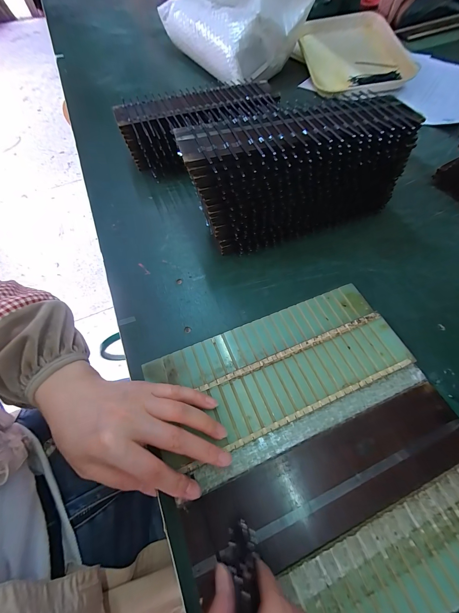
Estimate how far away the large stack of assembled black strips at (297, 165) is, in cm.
30.4
